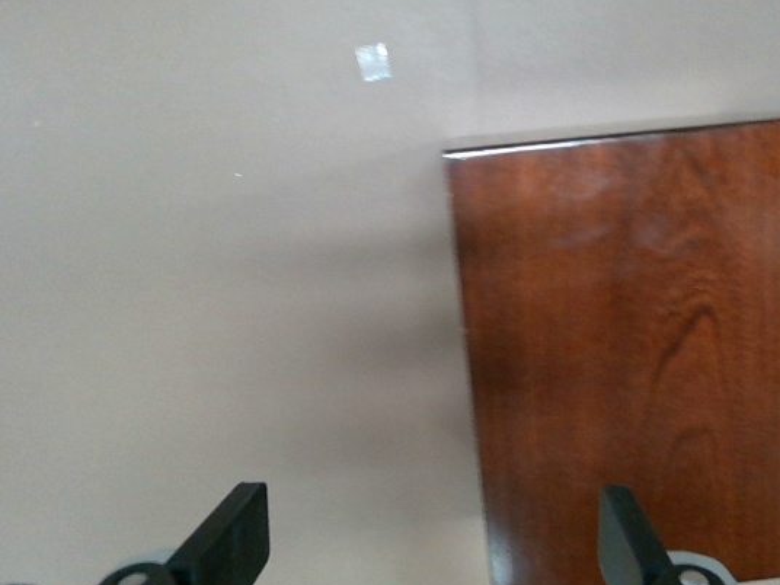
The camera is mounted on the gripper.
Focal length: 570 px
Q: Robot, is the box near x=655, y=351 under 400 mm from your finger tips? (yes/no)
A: Yes
